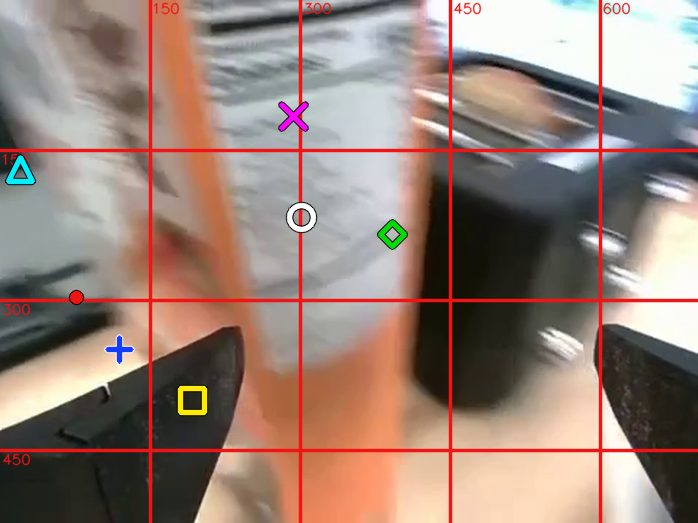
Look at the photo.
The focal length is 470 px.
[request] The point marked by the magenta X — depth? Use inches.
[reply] 3.7 inches
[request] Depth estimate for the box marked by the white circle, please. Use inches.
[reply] 4.2 inches
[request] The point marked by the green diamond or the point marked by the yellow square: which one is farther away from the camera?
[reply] The point marked by the green diamond
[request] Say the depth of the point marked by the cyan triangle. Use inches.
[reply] 22.6 inches
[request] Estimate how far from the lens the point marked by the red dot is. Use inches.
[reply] 15.9 inches
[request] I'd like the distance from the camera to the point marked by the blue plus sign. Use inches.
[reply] 14.7 inches
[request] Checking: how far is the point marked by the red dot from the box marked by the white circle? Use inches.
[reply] 14.5 inches
